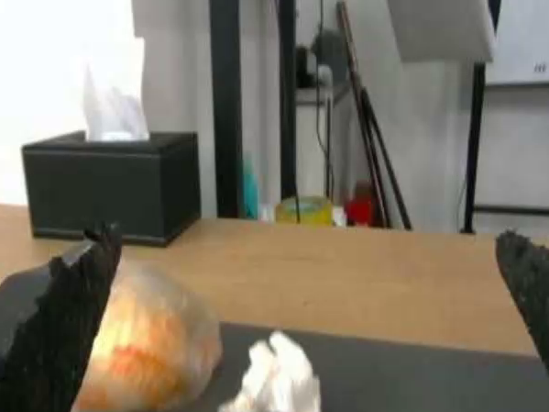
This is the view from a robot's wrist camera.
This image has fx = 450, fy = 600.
Q1. Estimate the camera's range to pixel 351,162. Measure in feet.
A1. 9.5 ft

Q2. How far does the camera sit from pixel 246,31? Measure in feet.
A2. 3.7 ft

Q3. Could you figure out which of pixel 91,78 and pixel 435,141 is farther away?
A3. Pixel 435,141

Q4. Pixel 462,176 — depth? Measure in feet.
A4. 9.1 ft

Q5. Is pixel 443,150 more than 20 ft from where the picture was taken? Write 1 for yes and 0 for no.
A5. 0

Q6. What's the as-the-crow-flies distance from pixel 462,176 to pixel 246,31? Measure in feet.
A6. 6.7 ft

Q7. I'd like the distance from the camera to pixel 512,181. Measure in feet.
A7. 8.9 ft

